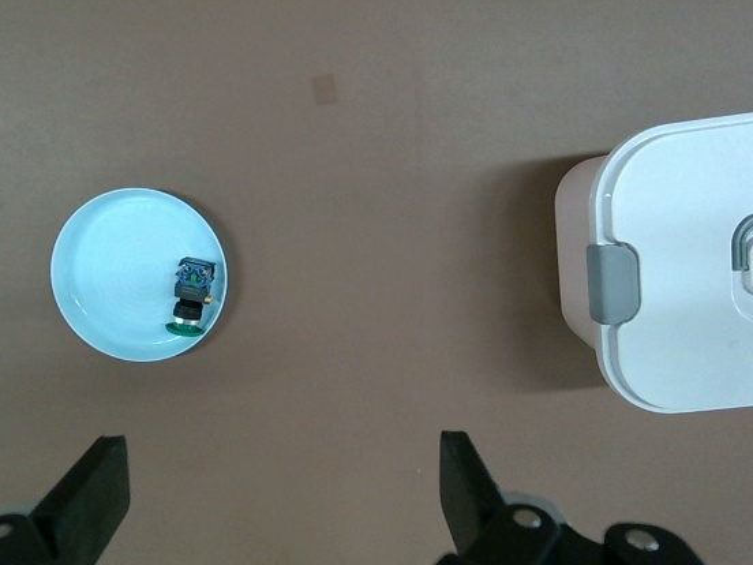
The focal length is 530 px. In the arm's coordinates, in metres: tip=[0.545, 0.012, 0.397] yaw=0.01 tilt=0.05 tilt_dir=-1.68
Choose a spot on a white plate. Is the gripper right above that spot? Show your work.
White plate: pixel (120, 247)
Spot straight below the gripper: (313, 250)
Offset right in the image ≈ -0.205 m
Offset up in the image ≈ 0.008 m
Image right, in the arm's axes = (cos(yaw), sin(yaw)) = (cos(0.01), sin(0.01)) = (1.000, 0.010)
Image up, in the arm's axes = (-sin(yaw), cos(yaw)) = (-0.010, 1.000)
Move = offset right × image right + offset up × image up = -0.205 × (1.000, 0.010) + 0.008 × (-0.010, 1.000) = (-0.205, 0.006) m
Goal = tip + move = (0.545, 0.012) + (-0.205, 0.006) = (0.340, 0.018) m
Length of the move = √((-0.205)² + 0.006²) = 0.205 m
Lined up (within 0.02 m)? 0.205 ≥ 0.02, so no
